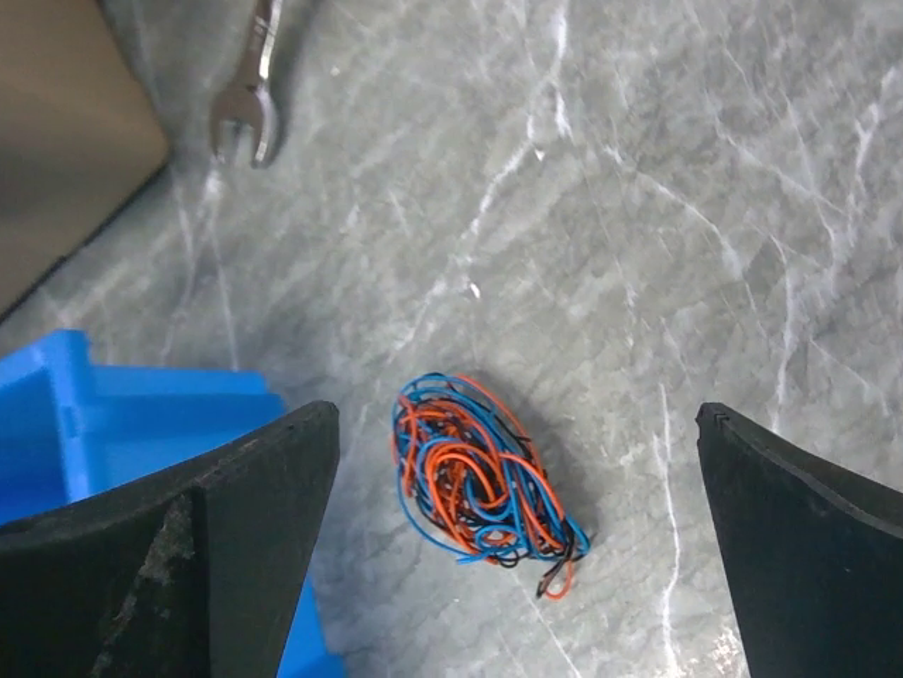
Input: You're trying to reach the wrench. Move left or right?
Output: Left.
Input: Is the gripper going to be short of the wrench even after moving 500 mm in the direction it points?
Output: No.
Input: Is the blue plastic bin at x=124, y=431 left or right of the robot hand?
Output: Left.
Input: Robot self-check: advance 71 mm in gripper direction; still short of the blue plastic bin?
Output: No.
